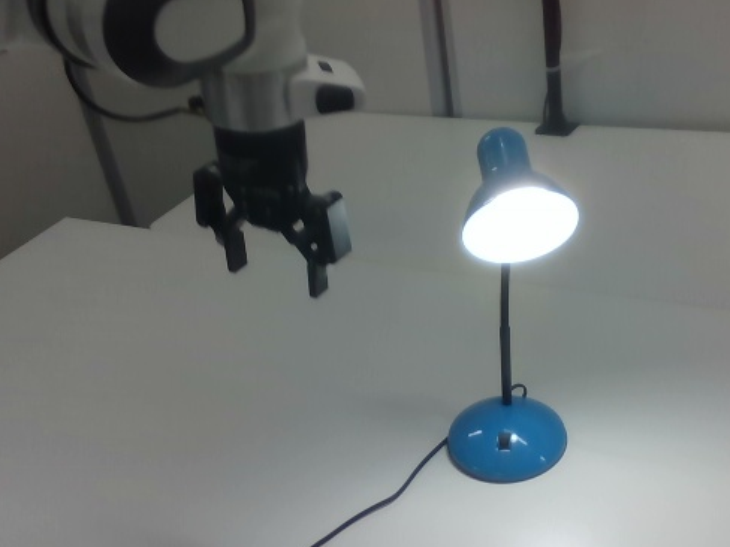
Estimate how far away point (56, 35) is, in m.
0.638
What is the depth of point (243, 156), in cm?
73.4
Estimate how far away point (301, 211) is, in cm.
77.6
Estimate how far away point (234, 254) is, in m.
0.849
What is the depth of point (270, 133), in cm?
73.6
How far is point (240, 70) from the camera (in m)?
0.688
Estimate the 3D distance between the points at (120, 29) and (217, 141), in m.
0.163
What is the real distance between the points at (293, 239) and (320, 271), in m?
0.039
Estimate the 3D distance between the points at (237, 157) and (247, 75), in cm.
7.6
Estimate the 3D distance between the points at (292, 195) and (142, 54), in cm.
19.5
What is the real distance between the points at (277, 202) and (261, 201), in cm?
1.8
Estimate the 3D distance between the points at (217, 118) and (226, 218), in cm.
11.9
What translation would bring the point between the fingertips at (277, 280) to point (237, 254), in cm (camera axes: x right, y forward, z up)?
-3.9, 0.6, 2.4
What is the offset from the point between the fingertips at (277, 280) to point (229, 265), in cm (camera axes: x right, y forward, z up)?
-4.6, 0.4, 1.4
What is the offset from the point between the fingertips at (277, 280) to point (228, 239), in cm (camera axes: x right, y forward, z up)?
-4.4, -1.0, 3.7
